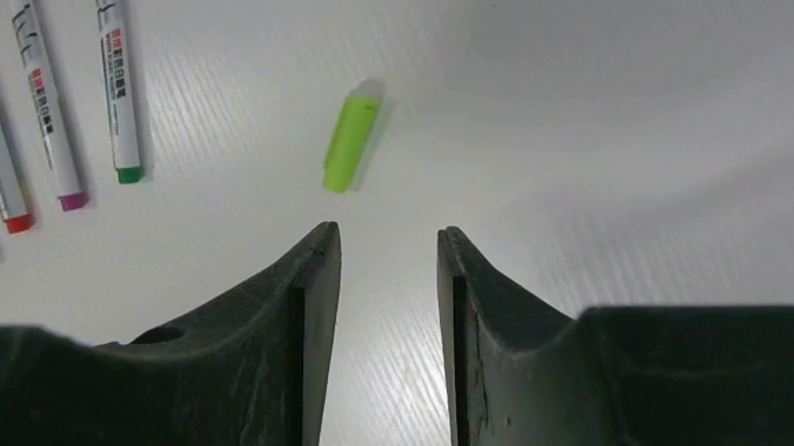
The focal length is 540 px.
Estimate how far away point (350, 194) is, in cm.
23.2
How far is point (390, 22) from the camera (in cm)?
21.9
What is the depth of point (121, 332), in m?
0.263
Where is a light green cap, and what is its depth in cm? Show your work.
Location: (361, 105)
Edge pixels: (330, 189), (371, 80)
Size in the image = √((371 - 330)² + (189 - 80)²) = 116 px
True size ≈ 4.8 cm
Depth = focal length × true size / size in the image = 540 × 4.8 / 116 = 22.3 cm
